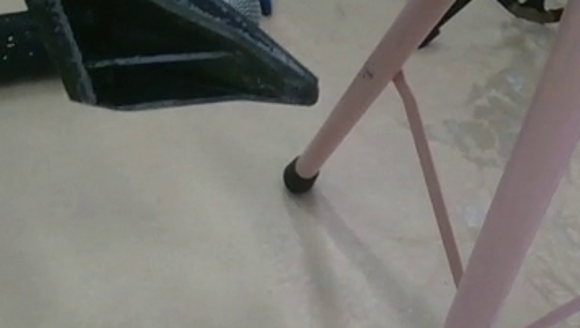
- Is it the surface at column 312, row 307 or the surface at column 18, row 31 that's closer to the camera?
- The surface at column 312, row 307.
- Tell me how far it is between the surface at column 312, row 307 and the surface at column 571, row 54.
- 267 millimetres.
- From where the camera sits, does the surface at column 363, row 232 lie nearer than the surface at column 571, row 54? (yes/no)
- No.
